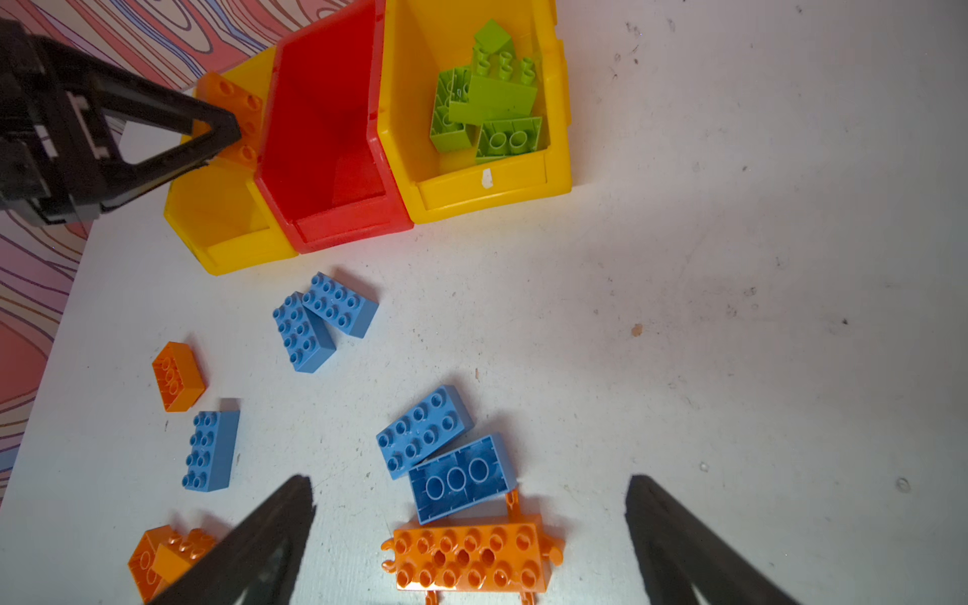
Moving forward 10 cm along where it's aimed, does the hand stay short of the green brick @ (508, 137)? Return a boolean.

True

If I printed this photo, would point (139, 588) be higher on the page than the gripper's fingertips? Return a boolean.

False

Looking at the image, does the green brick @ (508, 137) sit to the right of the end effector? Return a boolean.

True

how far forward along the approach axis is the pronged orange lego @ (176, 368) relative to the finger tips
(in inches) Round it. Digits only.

9

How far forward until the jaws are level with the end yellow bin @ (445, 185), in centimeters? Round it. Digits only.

19

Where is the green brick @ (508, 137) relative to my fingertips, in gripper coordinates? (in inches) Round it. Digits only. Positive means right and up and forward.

(1, 3, 9)

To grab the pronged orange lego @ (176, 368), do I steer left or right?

left

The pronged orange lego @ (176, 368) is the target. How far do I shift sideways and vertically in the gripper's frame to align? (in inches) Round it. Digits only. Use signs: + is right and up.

(-12, -5)

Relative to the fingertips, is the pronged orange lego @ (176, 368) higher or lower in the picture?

Higher

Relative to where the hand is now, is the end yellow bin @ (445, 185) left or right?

left

